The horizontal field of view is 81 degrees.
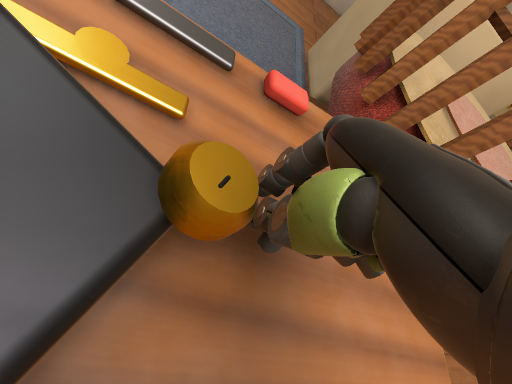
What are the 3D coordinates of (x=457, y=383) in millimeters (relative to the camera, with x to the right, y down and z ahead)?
(1117, 1062, 1646)

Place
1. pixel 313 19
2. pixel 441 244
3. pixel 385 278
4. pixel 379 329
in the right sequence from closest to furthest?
pixel 441 244, pixel 379 329, pixel 385 278, pixel 313 19

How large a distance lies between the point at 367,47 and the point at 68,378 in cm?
116.2

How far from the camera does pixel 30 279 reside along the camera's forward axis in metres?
0.087

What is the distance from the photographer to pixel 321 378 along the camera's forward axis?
0.193 m

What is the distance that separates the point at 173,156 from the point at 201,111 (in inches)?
4.69

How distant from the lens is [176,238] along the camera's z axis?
0.173 metres

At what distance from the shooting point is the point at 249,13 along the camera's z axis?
1970 millimetres

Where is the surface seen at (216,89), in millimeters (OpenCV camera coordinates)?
(-33, -86, 250)

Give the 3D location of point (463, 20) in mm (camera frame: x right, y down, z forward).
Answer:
(478, -395, 684)

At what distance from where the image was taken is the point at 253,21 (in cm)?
195.7

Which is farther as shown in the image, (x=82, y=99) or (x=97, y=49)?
(x=97, y=49)

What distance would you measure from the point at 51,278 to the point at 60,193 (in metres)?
0.028

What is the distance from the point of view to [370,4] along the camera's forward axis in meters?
1.748

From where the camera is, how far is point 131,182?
0.118m

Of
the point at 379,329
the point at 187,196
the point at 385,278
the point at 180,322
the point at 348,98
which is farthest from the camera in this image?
the point at 348,98

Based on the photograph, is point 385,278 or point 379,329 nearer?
point 379,329

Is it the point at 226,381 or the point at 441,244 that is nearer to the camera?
the point at 441,244

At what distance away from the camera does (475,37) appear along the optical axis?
153.9 centimetres

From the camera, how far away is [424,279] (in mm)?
63

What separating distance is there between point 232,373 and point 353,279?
0.445 ft

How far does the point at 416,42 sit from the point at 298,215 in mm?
1445

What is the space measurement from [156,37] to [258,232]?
0.172 m
